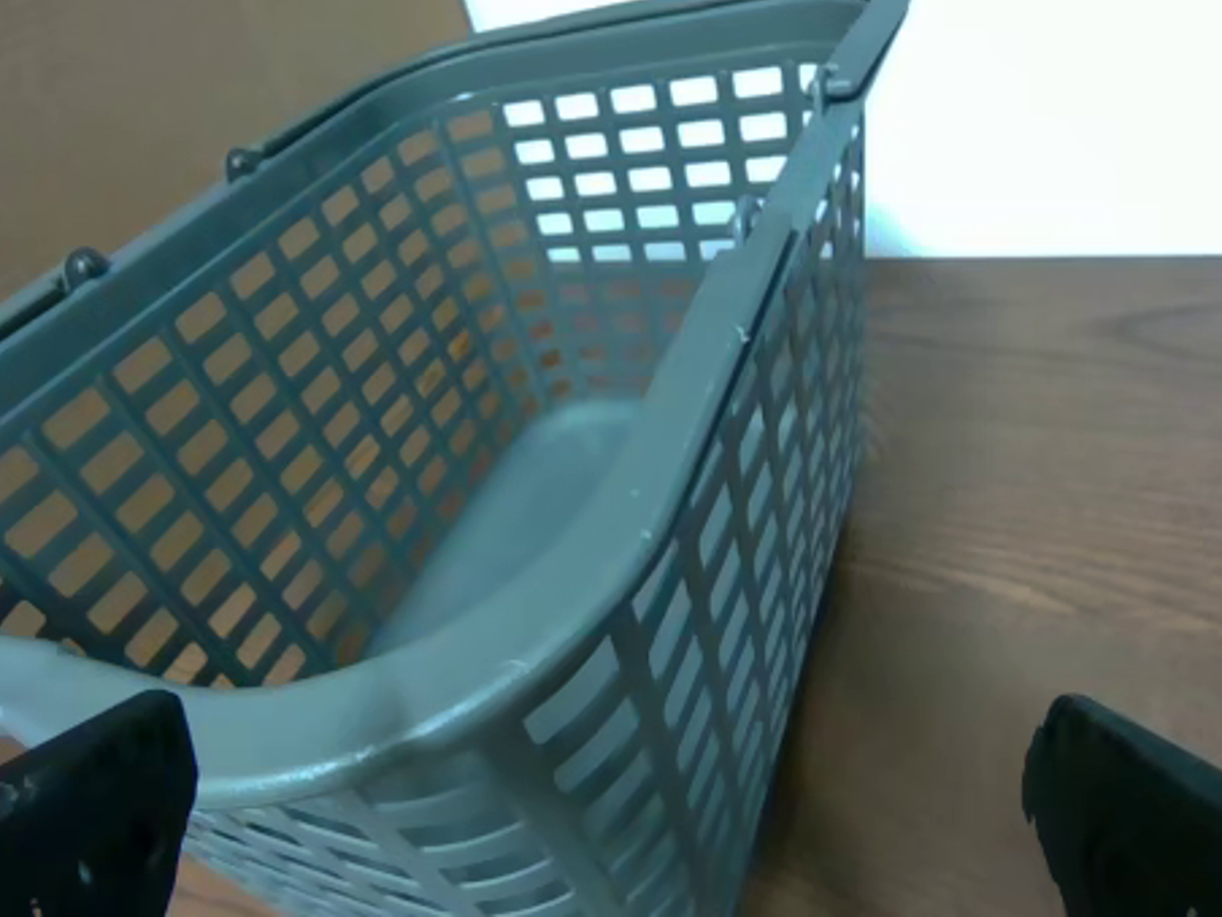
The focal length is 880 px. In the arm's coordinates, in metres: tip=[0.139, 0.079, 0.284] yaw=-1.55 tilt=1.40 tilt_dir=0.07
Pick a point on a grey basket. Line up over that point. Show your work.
Grey basket: pixel (385, 458)
Going straight down, the gripper lands: below the image
Error right in the image ≈ -0.170 m
Error up in the image ≈ 0.324 m
Image right, in the arm's axes = (cos(yaw), sin(yaw)) = (cos(-1.55), sin(-1.55)) = (0.021, -1.000)
Image up, in the arm's axes = (-sin(yaw), cos(yaw)) = (1.000, 0.021)
Move = error right · image right + error up · image up = -0.170 · (0.021, -1.000) + 0.324 · (1.000, 0.021) = (0.320, 0.177) m
Target = tip + move = (0.139, 0.079) + (0.320, 0.177) = (0.459, 0.256) m
Distance to move = √(0.320² + 0.177²) = 0.366 m
Lined up before the move (within 0.02 m)? 0.366 ≥ 0.02, so no
